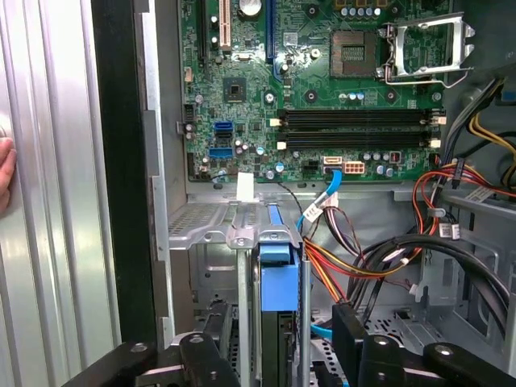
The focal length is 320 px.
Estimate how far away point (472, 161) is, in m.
0.312
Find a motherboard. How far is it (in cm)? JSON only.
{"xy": [289, 98], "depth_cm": 29.4}
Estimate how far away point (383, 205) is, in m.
0.322
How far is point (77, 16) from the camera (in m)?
0.302
